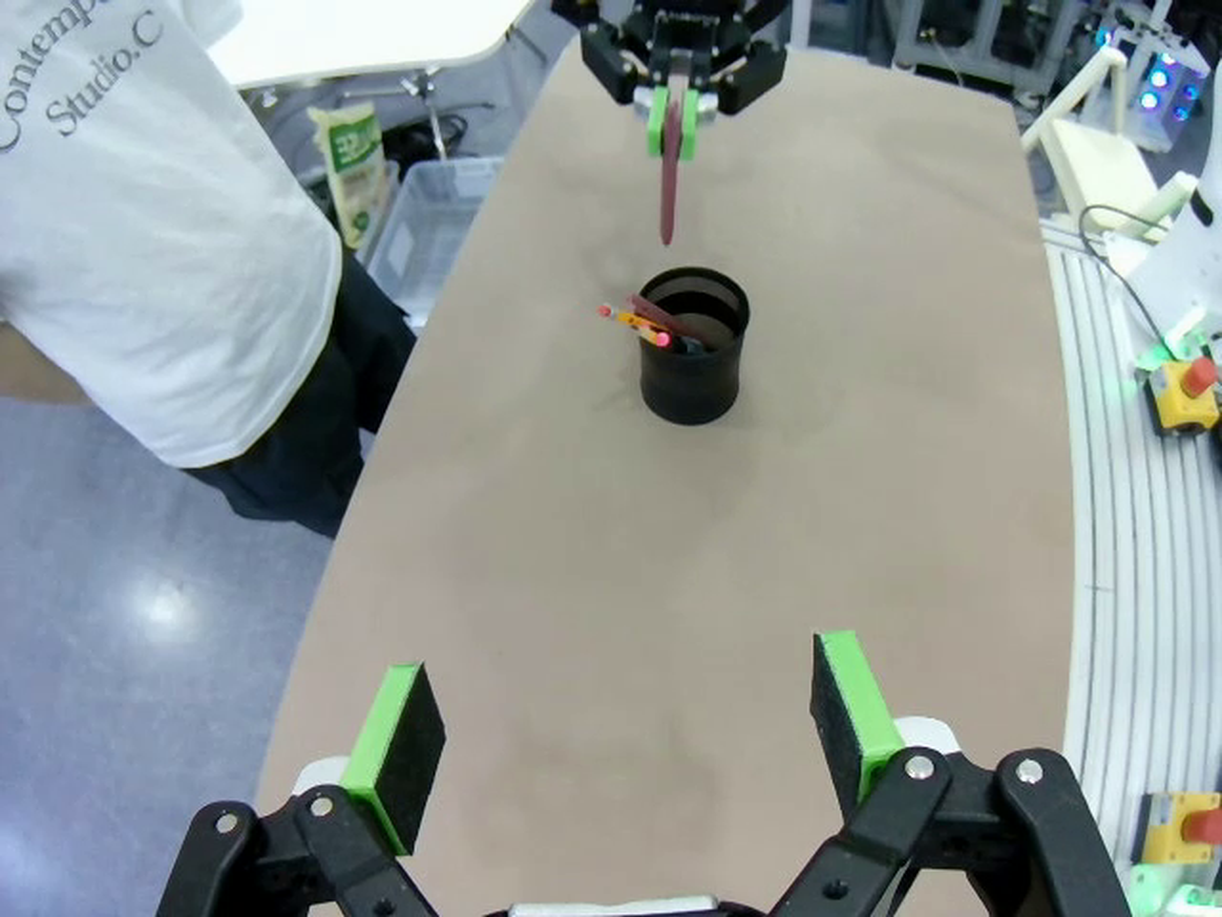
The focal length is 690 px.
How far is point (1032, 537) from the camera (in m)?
0.492
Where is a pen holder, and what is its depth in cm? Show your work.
Location: (690, 390)
Edge pixels: (691, 425), (697, 268)
Size in the image = sqrt((697 - 691)^2 + (425 - 268)^2) = 157 px
True size ≈ 12.3 cm
Depth = focal length * true size / size in the image = 690 * 12.3 / 157 = 54.1 cm
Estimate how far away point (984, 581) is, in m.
0.482
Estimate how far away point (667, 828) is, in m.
0.432
